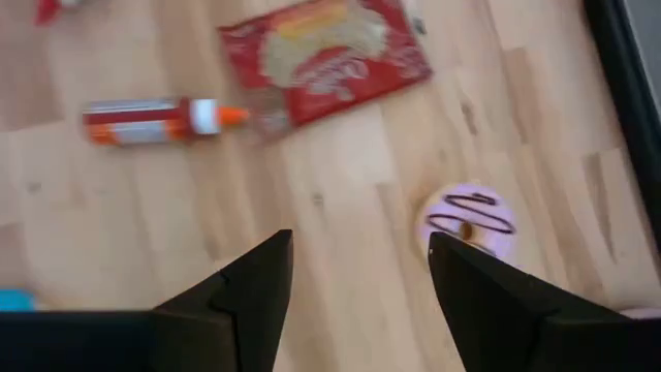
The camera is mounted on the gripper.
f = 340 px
Could you estimate how far the pink-iced donut at pixel (471, 216) is from the camera? approximately 28.8 cm
How far is the pink-iced donut at pixel (471, 216) to the orange-capped bottle at pixel (160, 121)? approximately 26.3 cm
How far from the camera would you say the red popcorn packet at pixel (325, 58) is? approximately 28.5 cm
Can you tell how far the orange-capped bottle at pixel (160, 121) is from the camera? approximately 25.3 cm
